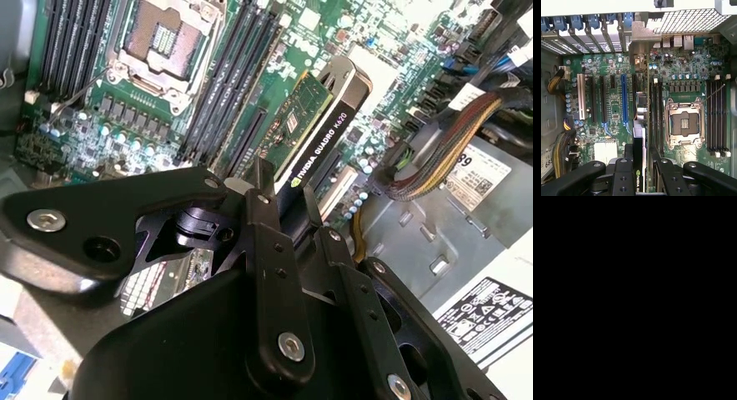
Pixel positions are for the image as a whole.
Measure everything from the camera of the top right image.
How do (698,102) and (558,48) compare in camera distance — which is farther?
(698,102)

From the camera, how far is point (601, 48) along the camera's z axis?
0.893 ft

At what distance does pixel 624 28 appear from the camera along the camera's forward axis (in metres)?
0.198

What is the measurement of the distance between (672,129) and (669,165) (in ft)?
0.703

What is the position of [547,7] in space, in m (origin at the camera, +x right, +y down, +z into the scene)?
(-0.090, -0.089, 0.152)

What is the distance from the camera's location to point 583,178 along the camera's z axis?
9.1 centimetres

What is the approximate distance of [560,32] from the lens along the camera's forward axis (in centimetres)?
19.5

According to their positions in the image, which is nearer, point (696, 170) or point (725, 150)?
point (696, 170)

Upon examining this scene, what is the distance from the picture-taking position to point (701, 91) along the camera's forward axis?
1.047 feet

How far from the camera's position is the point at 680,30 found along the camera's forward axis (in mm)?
261

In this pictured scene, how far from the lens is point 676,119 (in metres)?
0.317

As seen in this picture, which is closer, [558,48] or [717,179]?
[717,179]

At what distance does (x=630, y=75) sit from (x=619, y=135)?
11.9cm

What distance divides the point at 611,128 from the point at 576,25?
19.4 centimetres

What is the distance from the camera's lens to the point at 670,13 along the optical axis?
0.656 ft

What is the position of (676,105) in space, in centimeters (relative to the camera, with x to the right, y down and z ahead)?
(7.0, 1.5, 31.4)

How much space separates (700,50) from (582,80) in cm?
22.9

